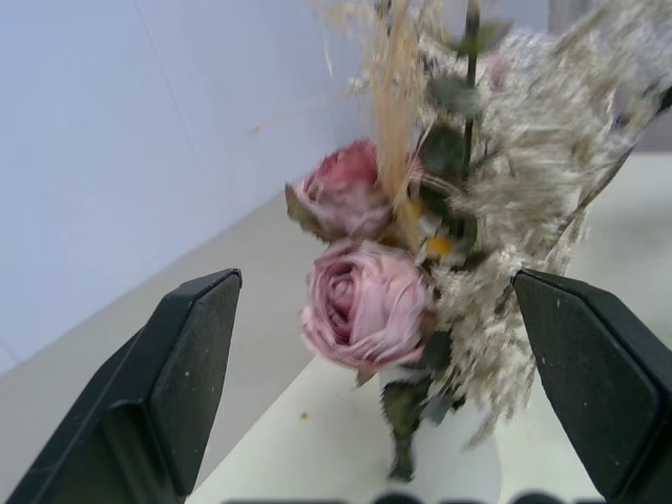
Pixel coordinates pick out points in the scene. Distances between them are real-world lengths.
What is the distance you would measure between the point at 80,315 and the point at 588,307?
695 millimetres

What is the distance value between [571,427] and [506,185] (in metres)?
0.066

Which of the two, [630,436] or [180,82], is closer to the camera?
[630,436]

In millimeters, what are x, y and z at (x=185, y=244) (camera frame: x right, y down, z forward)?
(-266, -17, 735)

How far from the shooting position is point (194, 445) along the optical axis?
2.88 inches

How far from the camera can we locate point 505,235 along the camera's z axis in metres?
0.124

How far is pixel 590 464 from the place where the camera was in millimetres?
74

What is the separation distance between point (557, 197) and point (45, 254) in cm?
65.2

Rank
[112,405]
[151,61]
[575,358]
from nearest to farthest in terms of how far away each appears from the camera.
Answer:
[112,405] → [575,358] → [151,61]

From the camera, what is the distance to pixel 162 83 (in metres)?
0.667

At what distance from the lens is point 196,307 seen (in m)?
0.076

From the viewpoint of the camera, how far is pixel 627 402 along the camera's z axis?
0.210 feet

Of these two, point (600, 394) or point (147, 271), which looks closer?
point (600, 394)

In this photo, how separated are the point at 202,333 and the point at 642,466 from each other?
0.075 m

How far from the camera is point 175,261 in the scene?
72.8 centimetres

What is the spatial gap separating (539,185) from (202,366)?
0.325ft

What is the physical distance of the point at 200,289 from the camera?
0.083 metres

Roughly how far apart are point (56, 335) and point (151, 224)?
0.215 meters

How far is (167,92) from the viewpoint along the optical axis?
2.221 ft

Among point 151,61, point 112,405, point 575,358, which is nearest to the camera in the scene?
point 112,405

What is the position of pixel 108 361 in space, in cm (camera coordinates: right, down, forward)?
(-3.5, 1.7, 6.5)

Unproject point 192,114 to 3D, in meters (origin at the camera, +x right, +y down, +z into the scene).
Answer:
(-0.248, -0.241, 0.717)

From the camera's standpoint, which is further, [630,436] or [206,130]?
[206,130]
